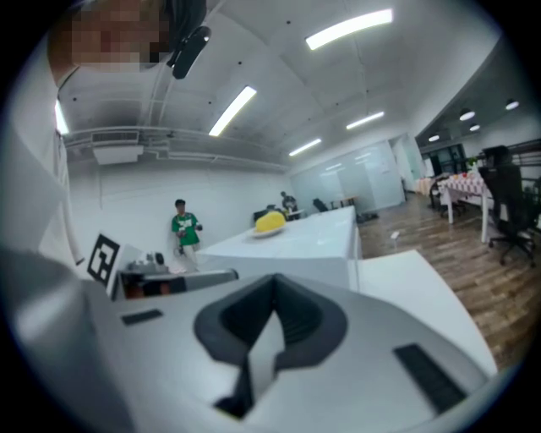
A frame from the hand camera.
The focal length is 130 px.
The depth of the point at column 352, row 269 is 14 centimetres.
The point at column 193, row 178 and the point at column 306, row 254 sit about 363 centimetres from each other.
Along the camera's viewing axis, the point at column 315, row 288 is 8 centimetres out.
